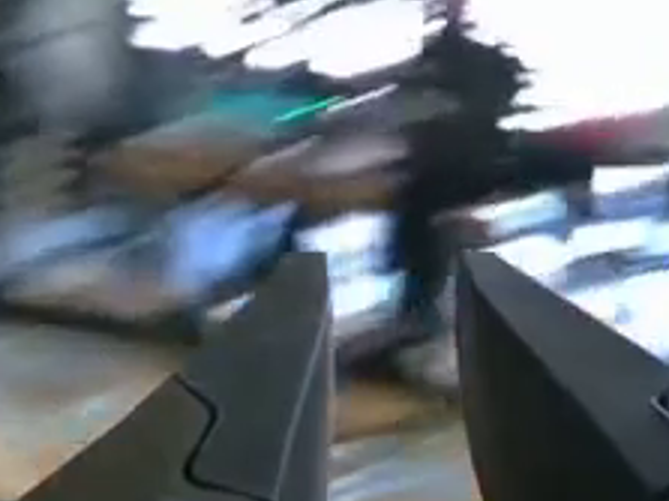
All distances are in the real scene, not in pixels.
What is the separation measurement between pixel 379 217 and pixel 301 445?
707mm

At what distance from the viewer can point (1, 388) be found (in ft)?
2.265

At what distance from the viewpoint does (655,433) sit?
0.228ft

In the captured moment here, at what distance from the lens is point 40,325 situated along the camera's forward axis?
82.0 cm

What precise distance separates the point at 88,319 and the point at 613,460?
78.3cm

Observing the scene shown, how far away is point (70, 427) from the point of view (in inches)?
25.47

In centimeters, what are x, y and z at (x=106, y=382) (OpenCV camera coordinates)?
(-16.7, 9.5, 72.8)

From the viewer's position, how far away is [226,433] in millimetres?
69

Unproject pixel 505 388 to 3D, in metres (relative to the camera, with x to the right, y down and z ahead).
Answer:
(0.016, 0.013, 0.093)

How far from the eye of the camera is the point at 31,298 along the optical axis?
33.01 inches

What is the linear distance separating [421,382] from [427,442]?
0.286 ft

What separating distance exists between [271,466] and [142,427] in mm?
11

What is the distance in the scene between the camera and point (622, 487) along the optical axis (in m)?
0.070

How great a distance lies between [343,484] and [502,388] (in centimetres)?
55.0

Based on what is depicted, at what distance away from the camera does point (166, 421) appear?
2.78 inches

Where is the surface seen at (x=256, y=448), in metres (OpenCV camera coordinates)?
(-0.005, 0.013, 0.067)

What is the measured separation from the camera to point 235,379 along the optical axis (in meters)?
0.077
